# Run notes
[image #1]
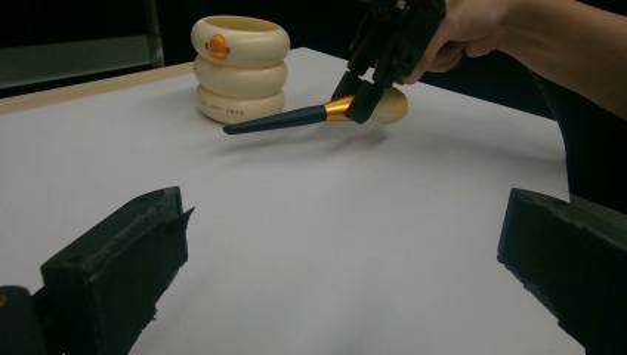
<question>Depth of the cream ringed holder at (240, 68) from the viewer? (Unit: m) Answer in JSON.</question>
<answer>{"estimate_m": 0.322}</answer>
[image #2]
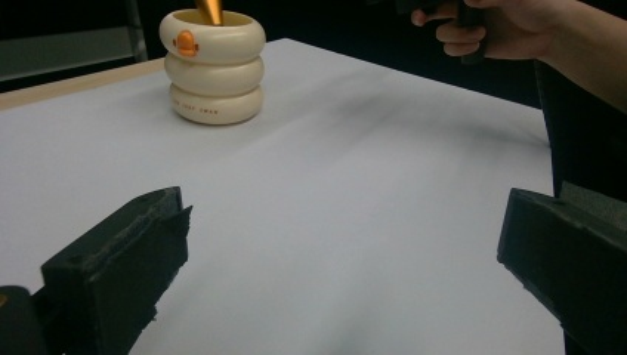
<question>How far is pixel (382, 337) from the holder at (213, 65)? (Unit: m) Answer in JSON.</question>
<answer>{"estimate_m": 0.268}</answer>
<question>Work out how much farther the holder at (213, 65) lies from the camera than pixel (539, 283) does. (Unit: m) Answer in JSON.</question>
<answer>{"estimate_m": 0.230}</answer>
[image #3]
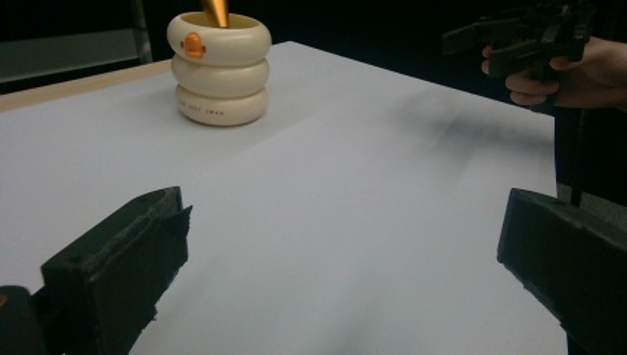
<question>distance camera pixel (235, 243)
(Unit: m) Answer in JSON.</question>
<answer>{"estimate_m": 0.221}</answer>
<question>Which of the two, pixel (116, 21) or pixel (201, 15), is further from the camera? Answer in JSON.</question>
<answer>{"estimate": "pixel (116, 21)"}</answer>
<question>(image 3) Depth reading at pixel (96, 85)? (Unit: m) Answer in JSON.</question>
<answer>{"estimate_m": 0.399}</answer>
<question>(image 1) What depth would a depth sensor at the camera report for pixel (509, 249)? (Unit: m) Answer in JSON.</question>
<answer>{"estimate_m": 0.084}</answer>
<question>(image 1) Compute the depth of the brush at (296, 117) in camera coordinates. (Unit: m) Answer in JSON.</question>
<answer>{"estimate_m": 0.305}</answer>
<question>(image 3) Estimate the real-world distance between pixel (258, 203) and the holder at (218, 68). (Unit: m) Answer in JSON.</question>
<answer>{"estimate_m": 0.144}</answer>
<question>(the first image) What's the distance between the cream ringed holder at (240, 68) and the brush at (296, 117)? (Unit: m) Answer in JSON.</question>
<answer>{"estimate_m": 0.080}</answer>
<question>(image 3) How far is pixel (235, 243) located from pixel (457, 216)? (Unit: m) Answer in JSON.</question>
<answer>{"estimate_m": 0.186}</answer>
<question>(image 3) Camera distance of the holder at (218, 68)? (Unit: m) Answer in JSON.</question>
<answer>{"estimate_m": 0.308}</answer>
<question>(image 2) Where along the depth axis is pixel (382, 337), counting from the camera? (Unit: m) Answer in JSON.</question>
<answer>{"estimate_m": 0.178}</answer>
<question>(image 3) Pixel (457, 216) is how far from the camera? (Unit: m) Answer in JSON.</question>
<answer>{"estimate_m": 0.275}</answer>
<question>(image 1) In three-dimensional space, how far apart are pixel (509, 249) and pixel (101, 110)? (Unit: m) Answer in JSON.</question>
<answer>{"estimate_m": 0.400}</answer>
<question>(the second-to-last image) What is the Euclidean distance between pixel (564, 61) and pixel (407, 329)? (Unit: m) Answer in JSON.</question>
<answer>{"estimate_m": 0.336}</answer>
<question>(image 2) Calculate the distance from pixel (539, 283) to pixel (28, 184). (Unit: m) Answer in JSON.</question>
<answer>{"estimate_m": 0.318}</answer>
